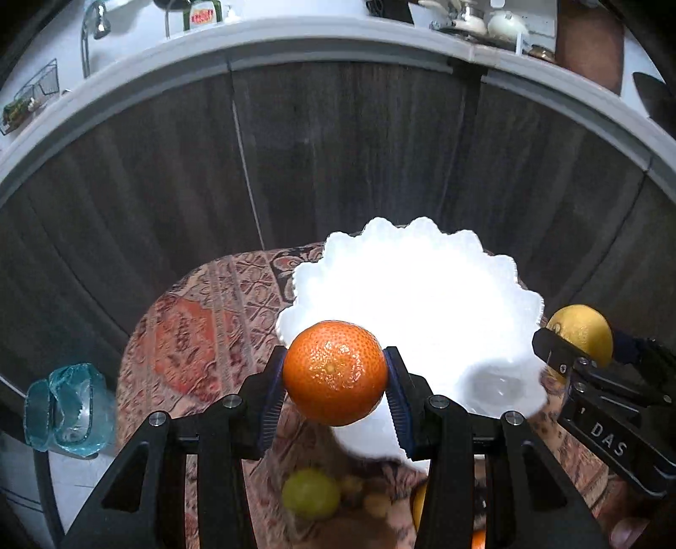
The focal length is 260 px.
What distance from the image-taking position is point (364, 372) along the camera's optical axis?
0.303 feet

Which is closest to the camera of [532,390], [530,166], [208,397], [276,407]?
[276,407]

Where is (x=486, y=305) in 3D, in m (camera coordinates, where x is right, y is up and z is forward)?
(0.186, -0.023, 0.283)

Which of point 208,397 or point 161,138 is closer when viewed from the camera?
point 208,397

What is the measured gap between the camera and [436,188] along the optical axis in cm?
54.9

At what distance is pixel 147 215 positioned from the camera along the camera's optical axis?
0.331 m

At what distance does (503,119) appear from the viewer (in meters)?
0.325

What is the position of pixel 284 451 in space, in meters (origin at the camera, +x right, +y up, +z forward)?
(-0.048, -0.154, 0.205)

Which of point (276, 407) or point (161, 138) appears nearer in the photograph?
point (276, 407)

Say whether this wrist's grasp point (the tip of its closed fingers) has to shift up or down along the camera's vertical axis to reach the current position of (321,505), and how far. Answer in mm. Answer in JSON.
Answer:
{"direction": "down", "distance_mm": 132}

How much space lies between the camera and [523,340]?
0.231m

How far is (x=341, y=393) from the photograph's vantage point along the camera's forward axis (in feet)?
0.290

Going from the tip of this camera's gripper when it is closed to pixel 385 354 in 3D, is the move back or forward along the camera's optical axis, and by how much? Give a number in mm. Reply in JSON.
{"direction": "back", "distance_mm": 21}

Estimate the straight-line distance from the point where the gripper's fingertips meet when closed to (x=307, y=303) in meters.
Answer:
0.134

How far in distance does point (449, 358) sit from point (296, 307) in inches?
6.89

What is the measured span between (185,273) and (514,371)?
54.7 centimetres

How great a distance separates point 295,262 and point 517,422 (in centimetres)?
33.0

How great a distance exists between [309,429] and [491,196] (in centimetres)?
51.6

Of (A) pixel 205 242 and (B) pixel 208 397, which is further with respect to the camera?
(A) pixel 205 242

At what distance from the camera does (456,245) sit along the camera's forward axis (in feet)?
1.004

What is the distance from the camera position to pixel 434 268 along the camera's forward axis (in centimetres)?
31.8

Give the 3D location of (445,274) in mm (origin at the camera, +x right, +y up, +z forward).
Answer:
(141, 16, 314)

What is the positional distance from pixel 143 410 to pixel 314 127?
0.456 meters

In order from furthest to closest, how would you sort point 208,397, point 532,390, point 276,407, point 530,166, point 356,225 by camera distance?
point 356,225
point 530,166
point 208,397
point 532,390
point 276,407

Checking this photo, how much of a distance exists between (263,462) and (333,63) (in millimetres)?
505

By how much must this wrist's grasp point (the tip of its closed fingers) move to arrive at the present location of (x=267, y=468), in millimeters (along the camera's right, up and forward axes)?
(-62, -134, 62)

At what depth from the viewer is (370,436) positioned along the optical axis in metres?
0.187
